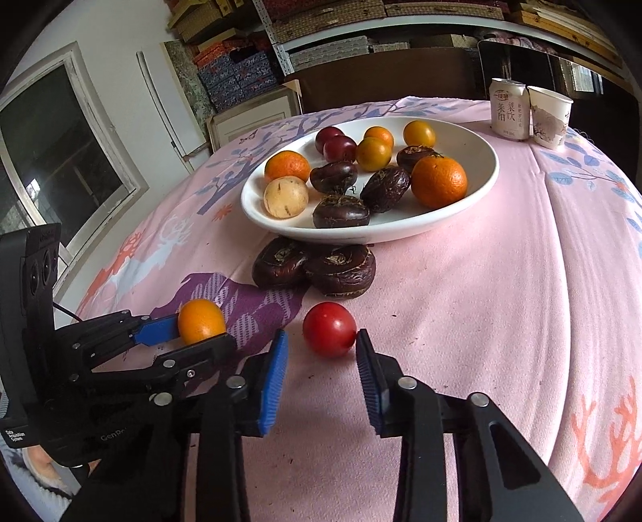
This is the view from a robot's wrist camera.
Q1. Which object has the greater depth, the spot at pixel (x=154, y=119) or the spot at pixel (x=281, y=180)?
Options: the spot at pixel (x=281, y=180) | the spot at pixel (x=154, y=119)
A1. the spot at pixel (x=154, y=119)

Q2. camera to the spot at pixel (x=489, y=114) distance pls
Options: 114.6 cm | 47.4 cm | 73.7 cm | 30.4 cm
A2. 30.4 cm

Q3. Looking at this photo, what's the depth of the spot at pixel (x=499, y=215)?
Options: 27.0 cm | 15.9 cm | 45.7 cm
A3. 15.9 cm

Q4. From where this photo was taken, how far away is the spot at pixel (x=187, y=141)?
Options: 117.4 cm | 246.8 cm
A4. 117.4 cm

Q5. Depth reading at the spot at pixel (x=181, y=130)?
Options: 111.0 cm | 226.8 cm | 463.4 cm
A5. 111.0 cm

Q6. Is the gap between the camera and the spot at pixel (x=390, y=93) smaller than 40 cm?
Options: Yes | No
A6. No

